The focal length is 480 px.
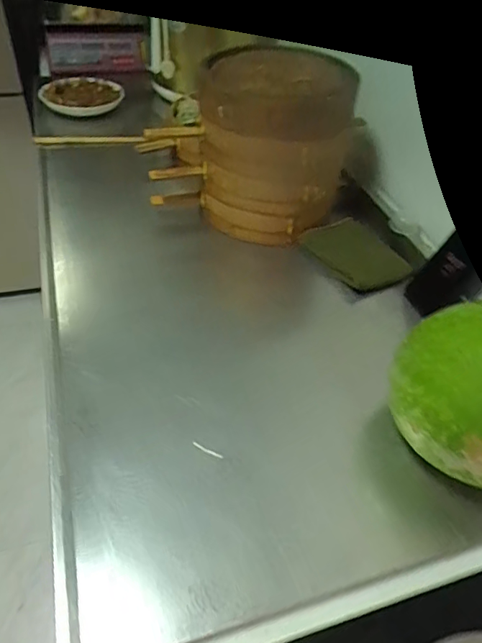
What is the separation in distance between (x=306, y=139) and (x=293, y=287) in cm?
24.6

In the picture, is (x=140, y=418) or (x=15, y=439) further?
(x=15, y=439)

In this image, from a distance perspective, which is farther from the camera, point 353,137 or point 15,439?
point 15,439

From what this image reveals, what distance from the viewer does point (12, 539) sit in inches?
48.68

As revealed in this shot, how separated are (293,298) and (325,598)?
1.627 ft

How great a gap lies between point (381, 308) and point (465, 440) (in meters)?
0.360

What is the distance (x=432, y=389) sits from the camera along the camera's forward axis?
0.477 meters

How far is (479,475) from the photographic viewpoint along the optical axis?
48.2 centimetres

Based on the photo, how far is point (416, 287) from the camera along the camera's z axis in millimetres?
765

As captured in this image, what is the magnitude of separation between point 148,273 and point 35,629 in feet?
2.870

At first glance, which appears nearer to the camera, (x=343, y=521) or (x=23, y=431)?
(x=343, y=521)

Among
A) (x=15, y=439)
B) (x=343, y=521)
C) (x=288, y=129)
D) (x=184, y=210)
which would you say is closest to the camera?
(x=343, y=521)

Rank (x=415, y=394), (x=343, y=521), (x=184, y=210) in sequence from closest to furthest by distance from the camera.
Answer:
(x=415, y=394), (x=343, y=521), (x=184, y=210)

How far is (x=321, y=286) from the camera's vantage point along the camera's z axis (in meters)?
0.831

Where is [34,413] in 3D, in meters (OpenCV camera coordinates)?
(-0.652, 0.289, 1.522)

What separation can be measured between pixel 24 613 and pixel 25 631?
0.039m

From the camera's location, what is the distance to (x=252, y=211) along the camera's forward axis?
2.685 ft

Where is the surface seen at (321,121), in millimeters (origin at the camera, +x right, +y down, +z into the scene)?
(123, -308, 742)

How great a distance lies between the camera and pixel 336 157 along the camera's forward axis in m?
0.779

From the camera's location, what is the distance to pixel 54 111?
118.4 cm

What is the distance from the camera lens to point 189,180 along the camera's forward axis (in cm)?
87.9

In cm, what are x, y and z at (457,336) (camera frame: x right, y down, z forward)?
(21.4, 1.5, 47.8)

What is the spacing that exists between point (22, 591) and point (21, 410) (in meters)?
0.548
